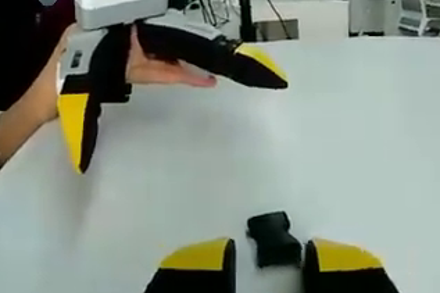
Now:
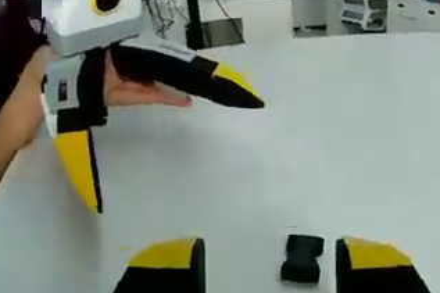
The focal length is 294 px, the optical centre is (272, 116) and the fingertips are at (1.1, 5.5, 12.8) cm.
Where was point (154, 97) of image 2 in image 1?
[178, 77]
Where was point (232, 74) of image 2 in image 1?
[255, 52]
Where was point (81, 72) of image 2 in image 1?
[99, 45]
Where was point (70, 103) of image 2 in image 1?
[79, 70]
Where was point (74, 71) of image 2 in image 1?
[92, 43]
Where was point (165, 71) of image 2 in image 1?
[189, 49]
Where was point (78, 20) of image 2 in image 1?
out of view
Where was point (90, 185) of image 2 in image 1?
[78, 143]
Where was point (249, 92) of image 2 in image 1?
[271, 71]
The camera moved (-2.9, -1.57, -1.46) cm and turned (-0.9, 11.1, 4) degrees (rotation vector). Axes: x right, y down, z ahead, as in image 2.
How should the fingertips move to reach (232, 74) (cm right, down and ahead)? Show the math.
Match in image 1: (255, 52)
Lens distortion: small
Corrected for the turn = (255, 52) rotated by (0.9, -11.1, -4) degrees = (192, 48)
Parallax in x = 192 - 232 = -40 px
Pixels from centre = 192 - 272 = -80 px
Depth = (focal length · move right - pixels from centre · move ahead) / parallax = (294 · (-2.9) - (-80) · (-1.46)) / (-40) = (-852.6 - 116.8) / (-40) = -969.4 / (-40) = 24.2 cm
Right of the camera = (x - centre x) · depth / focal length = (232 - 272) · 24.2 / 294 = -3.3 cm
Down from the camera = (y - centre y) · depth / focal length = (74 - 116) · 24.2 / 294 = -3.5 cm
Offset = (right, down, depth) - fingertips = (-3.3, -3.5, 24.2) - (1.1, 5.5, 12.8) = (-4.4, -9.0, 11.4) cm
Would closing now pinch that exact spot? no
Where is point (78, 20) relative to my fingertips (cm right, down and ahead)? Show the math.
Match in image 1: out of view, so can't triangulate
Depth ≈ 17.2 cm
Right of the camera ≈ -14.2 cm
Down from the camera ≈ -7.0 cm
Offset = (right, down, depth) - fingertips = (-14.2, -7.0, 17.2) - (1.1, 5.5, 12.8) = (-15.3, -12.5, 4.4) cm
Would closing now pinch that exact spot? no
